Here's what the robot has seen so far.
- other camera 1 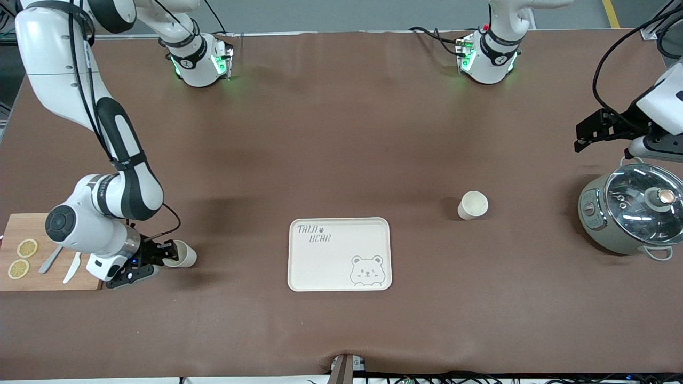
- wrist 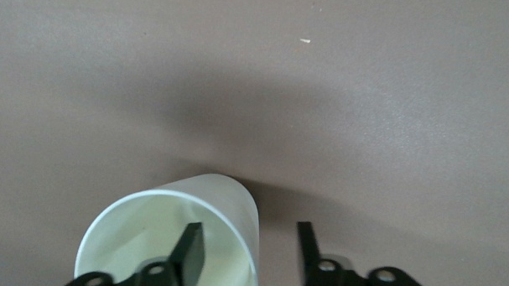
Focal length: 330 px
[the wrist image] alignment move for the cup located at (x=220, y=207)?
left by 1.0 centimeters, up by 2.6 centimeters
